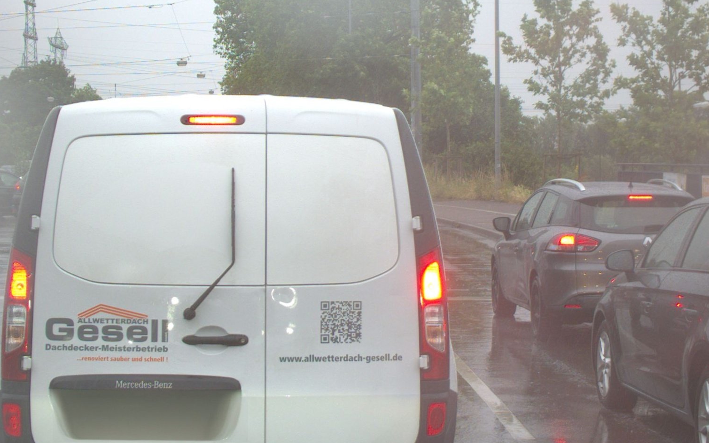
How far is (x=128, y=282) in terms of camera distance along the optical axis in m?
5.76

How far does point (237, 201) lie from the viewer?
227 inches

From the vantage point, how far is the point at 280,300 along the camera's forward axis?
577cm

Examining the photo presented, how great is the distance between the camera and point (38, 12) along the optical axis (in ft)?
18.9

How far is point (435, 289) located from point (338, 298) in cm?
90

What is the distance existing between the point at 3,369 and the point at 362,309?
1.35 metres

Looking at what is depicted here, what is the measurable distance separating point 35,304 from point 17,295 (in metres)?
0.07

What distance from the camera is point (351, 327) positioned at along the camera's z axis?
5.78m

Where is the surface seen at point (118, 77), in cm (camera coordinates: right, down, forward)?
(-84, -51, 571)

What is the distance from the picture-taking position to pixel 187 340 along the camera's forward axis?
5730 mm

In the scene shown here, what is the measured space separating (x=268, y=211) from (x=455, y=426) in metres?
1.04

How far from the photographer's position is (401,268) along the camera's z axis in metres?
5.82

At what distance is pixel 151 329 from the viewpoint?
5.75 meters

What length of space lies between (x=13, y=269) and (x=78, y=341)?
0.35 metres

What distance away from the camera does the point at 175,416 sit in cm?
571

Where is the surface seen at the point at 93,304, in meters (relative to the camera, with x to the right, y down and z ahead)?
(-0.93, 0.30, 5.75)

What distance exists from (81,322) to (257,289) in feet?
2.13

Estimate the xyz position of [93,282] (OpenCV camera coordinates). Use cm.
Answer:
(-94, 22, 576)
